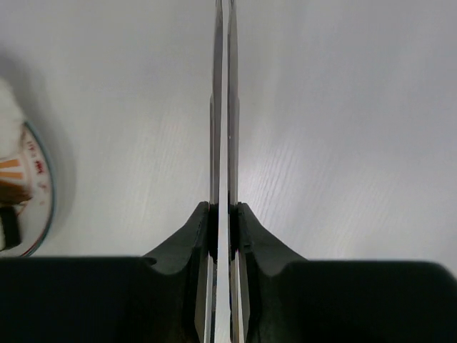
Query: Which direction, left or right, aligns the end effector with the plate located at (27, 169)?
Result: left
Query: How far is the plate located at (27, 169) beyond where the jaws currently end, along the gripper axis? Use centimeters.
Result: 9.4 cm
